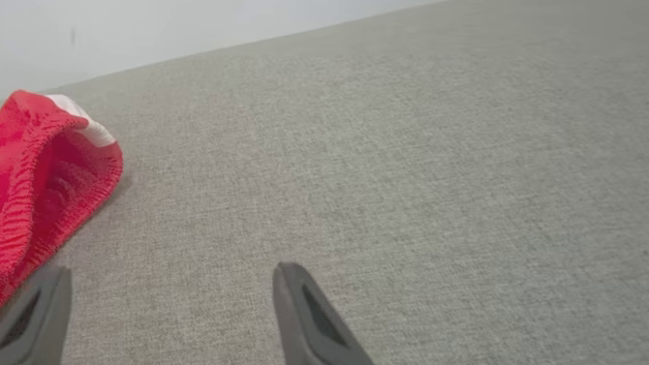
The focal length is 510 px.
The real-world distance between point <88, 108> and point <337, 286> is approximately 23.5 cm.
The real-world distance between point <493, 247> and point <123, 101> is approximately 24.8 cm.
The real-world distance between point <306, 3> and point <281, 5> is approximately 2.7 cm.
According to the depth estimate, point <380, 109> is 29.1 cm from the camera.
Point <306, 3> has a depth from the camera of 60.1 cm.
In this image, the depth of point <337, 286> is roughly 18.6 cm.
